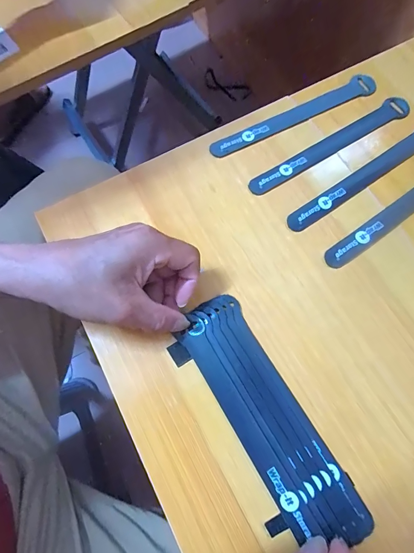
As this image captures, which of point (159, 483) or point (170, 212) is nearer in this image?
point (159, 483)

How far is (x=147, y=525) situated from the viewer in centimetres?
32.2

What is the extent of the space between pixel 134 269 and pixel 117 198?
13.0cm

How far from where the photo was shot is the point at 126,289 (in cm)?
23.5

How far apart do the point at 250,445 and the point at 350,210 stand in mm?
231

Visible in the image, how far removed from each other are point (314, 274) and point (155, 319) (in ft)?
0.489

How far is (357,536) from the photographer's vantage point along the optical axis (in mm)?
232

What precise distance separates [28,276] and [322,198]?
264 mm

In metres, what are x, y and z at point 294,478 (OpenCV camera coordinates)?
(0.064, 0.149, 0.242)

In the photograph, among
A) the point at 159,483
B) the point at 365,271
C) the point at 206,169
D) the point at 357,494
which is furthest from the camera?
the point at 206,169

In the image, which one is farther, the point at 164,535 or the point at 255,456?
the point at 164,535

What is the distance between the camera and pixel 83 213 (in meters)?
0.330

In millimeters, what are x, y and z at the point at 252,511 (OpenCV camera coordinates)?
(34, 175, 246)

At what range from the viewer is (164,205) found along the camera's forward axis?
32.6 centimetres

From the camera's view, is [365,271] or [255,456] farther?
[365,271]

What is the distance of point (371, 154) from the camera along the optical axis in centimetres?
33.9

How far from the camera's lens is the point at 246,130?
0.350 meters

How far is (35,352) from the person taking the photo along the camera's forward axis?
37.4 centimetres

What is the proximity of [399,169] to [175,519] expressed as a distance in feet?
1.233

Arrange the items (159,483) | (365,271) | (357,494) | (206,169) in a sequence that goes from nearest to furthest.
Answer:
(357,494)
(159,483)
(365,271)
(206,169)

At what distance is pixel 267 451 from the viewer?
25.1cm

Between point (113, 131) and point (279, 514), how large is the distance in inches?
41.16

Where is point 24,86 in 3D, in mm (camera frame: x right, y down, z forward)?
(-216, -225, 391)
